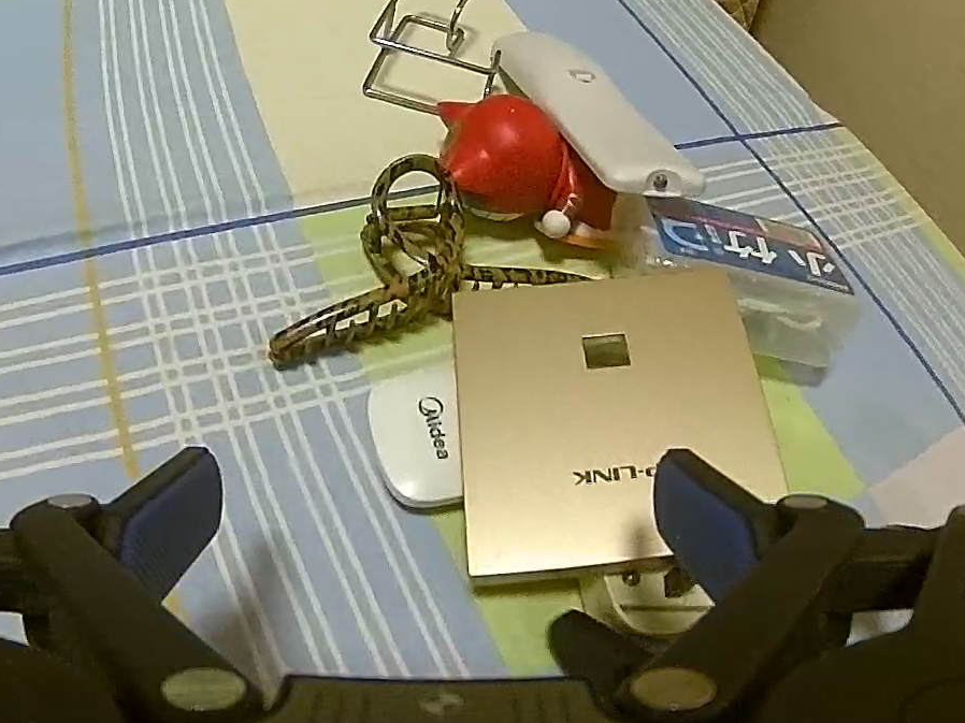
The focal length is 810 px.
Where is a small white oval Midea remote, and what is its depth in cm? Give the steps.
Position in the image: (412, 449)
Edge pixels: (373, 444), (456, 438)
Size in pixels = √((456 - 373)² + (444 - 438)²) = 83 px
Real size ≈ 2.3 cm
Depth = focal length · real size / size in pixels = 810 · 2.3 / 83 = 22.4 cm
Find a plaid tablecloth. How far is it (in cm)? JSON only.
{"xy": [30, 250], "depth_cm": 25.0}
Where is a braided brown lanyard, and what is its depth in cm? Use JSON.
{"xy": [401, 283], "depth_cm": 24.5}
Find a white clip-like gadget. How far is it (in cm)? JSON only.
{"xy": [594, 113], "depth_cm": 28.9}
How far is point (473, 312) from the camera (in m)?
0.24
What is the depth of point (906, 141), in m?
0.84
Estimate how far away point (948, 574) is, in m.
0.07
